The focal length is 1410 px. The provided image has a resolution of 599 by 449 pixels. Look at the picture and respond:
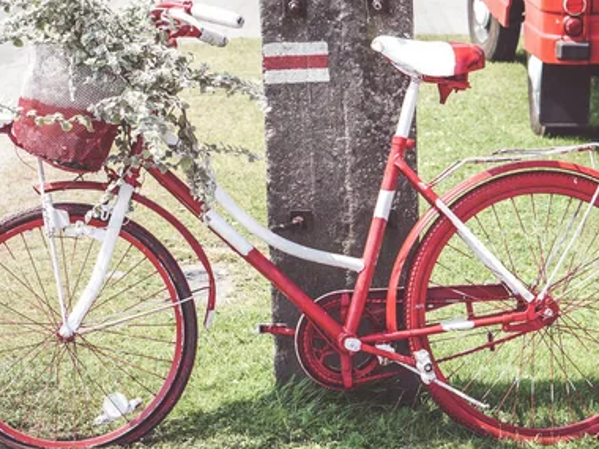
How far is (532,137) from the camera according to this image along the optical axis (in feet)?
29.7

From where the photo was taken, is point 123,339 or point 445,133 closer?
point 123,339

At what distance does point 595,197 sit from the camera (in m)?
4.34

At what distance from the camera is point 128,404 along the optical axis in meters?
4.65

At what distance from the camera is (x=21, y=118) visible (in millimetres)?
4201

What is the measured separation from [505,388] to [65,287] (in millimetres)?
2066

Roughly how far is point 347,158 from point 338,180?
3.1 inches

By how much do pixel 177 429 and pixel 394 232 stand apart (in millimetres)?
967

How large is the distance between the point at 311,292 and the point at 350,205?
1.05 feet

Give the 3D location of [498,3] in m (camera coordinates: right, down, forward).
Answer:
(1.49, -1.64, 10.45)

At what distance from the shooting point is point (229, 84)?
14.2 ft

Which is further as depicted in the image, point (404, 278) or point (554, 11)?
point (554, 11)

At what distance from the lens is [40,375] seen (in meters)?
4.98

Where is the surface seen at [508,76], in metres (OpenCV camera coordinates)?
(1.68, -1.19, 11.26)

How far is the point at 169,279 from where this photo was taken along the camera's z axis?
4416mm

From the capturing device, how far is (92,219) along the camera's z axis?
14.5ft

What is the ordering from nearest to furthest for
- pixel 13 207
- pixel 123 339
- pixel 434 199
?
pixel 434 199 < pixel 123 339 < pixel 13 207

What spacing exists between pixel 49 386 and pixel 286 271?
0.94m

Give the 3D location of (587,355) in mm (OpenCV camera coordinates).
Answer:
(1033, 470, 5045)

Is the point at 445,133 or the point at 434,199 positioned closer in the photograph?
the point at 434,199

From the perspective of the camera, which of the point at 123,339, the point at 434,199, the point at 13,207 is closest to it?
the point at 434,199

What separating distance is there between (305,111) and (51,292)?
1.93 meters

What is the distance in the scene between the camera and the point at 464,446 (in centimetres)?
442
